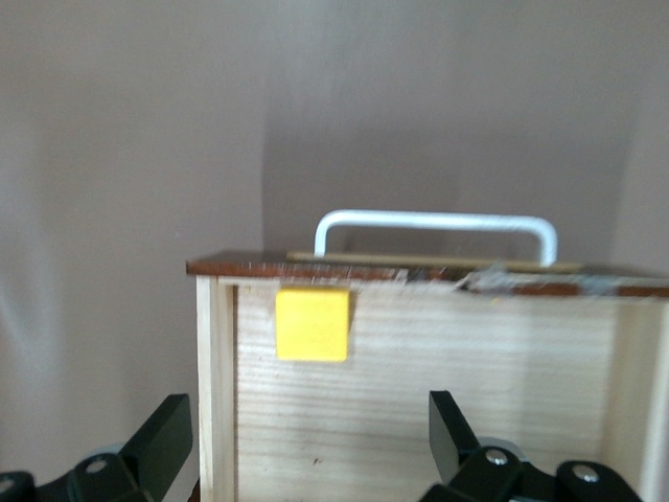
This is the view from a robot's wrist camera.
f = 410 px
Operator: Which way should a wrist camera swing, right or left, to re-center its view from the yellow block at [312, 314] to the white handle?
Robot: Right.
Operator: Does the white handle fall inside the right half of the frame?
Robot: Yes.
